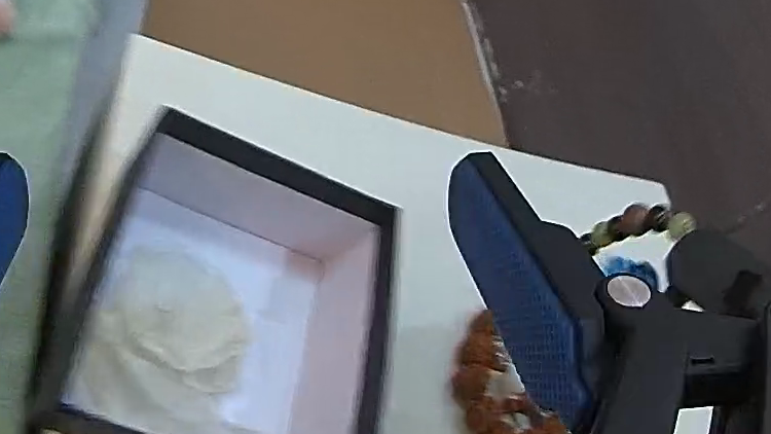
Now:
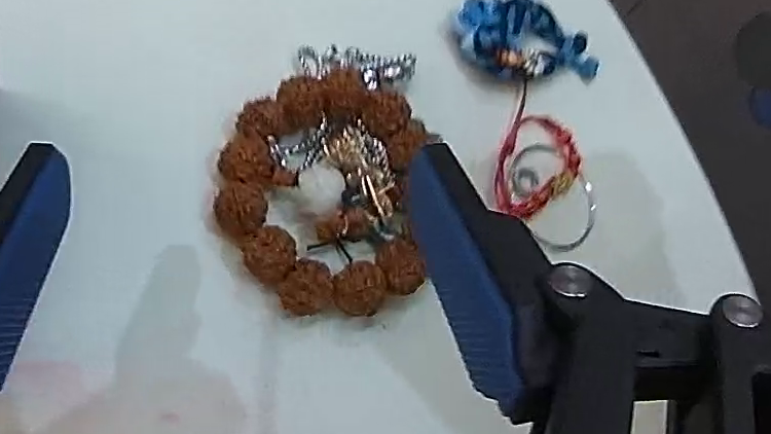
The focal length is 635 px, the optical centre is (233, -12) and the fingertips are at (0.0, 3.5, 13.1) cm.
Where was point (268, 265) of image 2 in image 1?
[484, 422]
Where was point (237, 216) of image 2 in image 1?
[463, 387]
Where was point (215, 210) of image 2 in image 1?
[452, 381]
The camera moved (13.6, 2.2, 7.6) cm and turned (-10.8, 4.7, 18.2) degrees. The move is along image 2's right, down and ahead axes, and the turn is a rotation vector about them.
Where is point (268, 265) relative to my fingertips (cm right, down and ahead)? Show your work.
In image 1: (484, 422)
Lens distortion: too large to triangulate
Depth by eye ≈ 19.2 cm
Right of the camera ≈ 1.1 cm
Down from the camera ≈ 9.0 cm
Offset = (right, down, depth) − fingertips = (1.1, 9.0, 19.2) − (0.0, 3.5, 13.1) = (1.1, 5.5, 6.1) cm
Between the fingers? no
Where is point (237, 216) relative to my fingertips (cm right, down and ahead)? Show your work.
In image 1: (463, 387)
Lens distortion: too large to triangulate
Depth by eye ≈ 20.1 cm
Right of the camera ≈ 0.1 cm
Down from the camera ≈ 7.6 cm
Offset = (right, down, depth) − fingertips = (0.1, 7.6, 20.1) − (0.0, 3.5, 13.1) = (0.1, 4.1, 7.0) cm
Between the fingers? no
